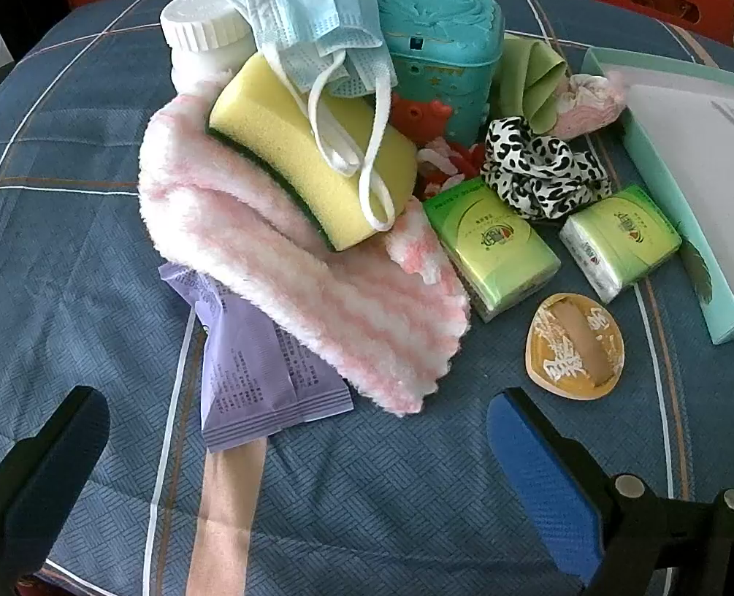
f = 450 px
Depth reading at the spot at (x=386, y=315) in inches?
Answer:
8 in
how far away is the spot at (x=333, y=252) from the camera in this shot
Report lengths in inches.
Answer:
8 in
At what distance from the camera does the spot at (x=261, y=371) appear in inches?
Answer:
7 in
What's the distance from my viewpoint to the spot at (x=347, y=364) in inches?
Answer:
7 in
